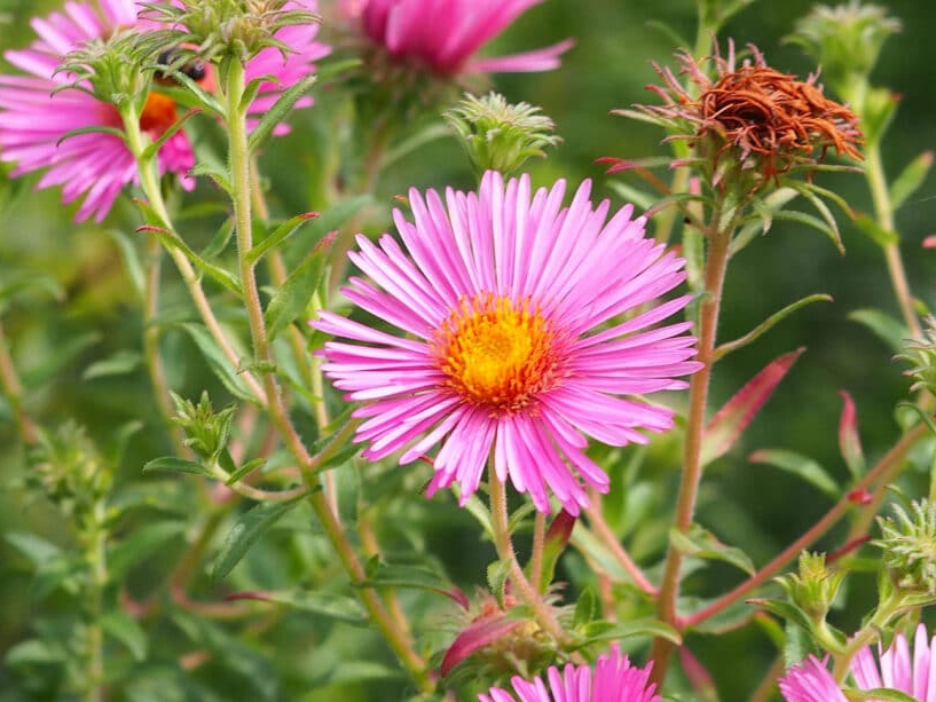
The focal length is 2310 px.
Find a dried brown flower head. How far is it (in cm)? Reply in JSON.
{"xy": [757, 119], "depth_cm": 25.7}
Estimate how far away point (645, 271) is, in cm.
26.1
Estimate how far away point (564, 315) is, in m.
0.269
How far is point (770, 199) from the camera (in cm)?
26.5
